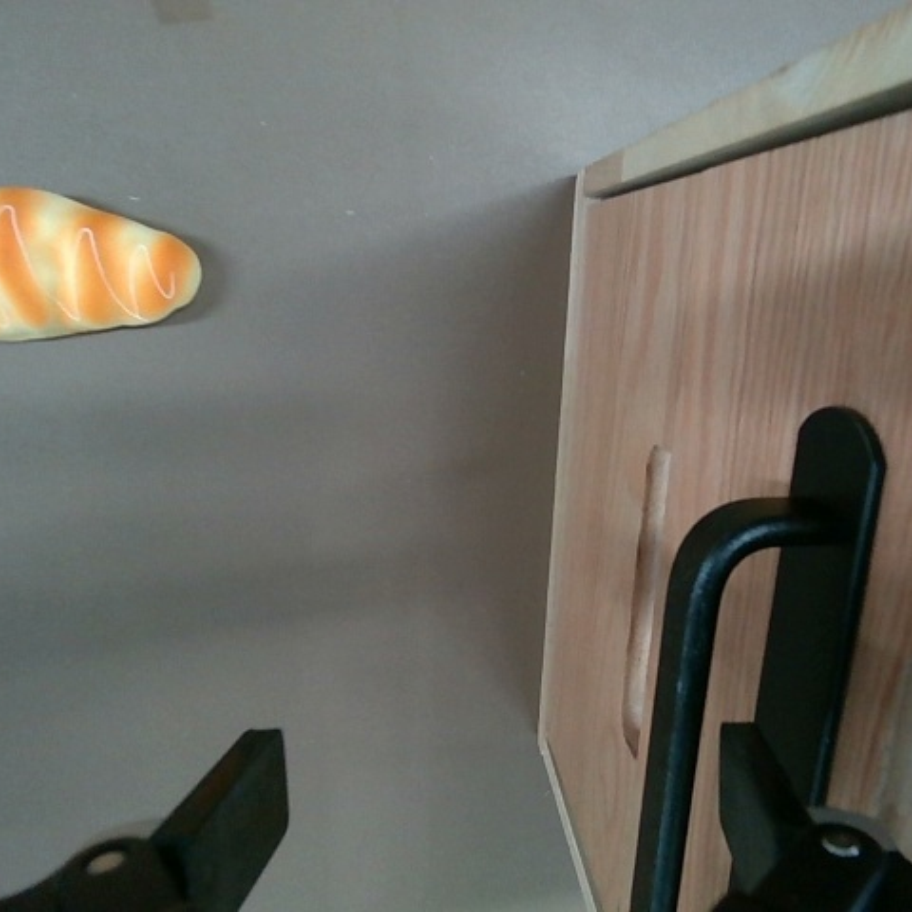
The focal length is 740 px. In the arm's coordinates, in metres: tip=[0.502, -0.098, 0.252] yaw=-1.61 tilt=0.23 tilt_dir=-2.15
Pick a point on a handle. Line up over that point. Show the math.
Handle: pixel (823, 521)
Going straight down, the gripper lands at: (433, 437)
Gap right in the image ≈ 0.066 m
Gap up in the image ≈ 0.042 m, ignoring height (the point only appears below the landing spot because of the viewpoint)
Image right, in the arm's axes = (cos(yaw), sin(yaw)) = (cos(-1.61), sin(-1.61)) = (-0.039, -0.999)
Image up, in the arm's axes = (-sin(yaw), cos(yaw)) = (0.999, -0.039)
Move = gap right * image right + gap up * image up = 0.066 * (-0.039, -0.999) + 0.042 * (0.999, -0.039) = (0.039, -0.068) m
New position = tip + move = (0.502, -0.098) + (0.039, -0.068) = (0.541, -0.166) m
Distance to move = sqrt(0.039^2 + (-0.068)^2) = 0.078 m
Lined up to begin with (within 0.02 m)? 0.078 >= 0.02, so no
